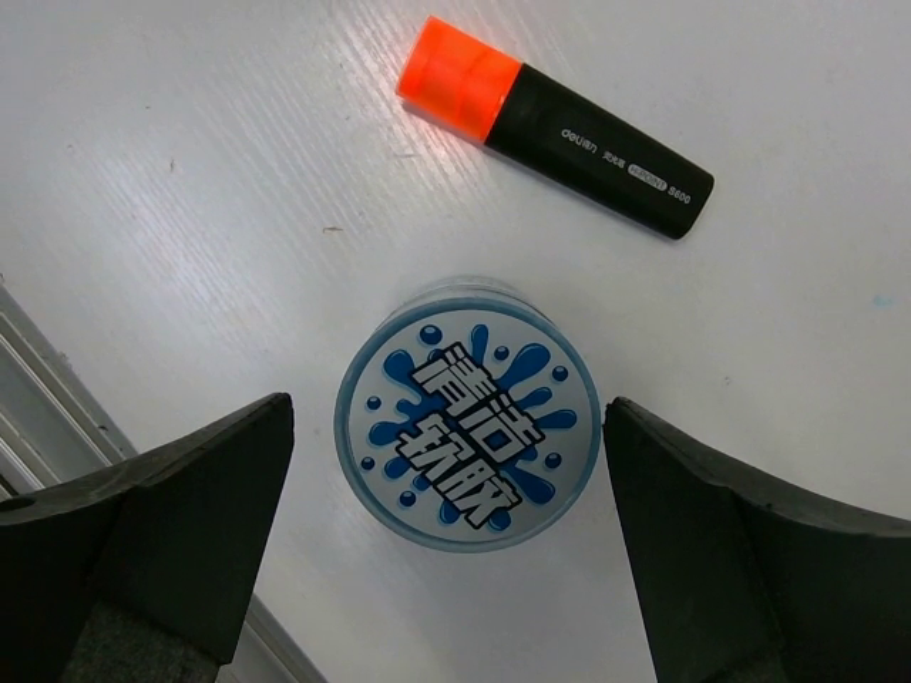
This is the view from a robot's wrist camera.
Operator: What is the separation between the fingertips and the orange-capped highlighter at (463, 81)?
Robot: Estimated at 10 cm.
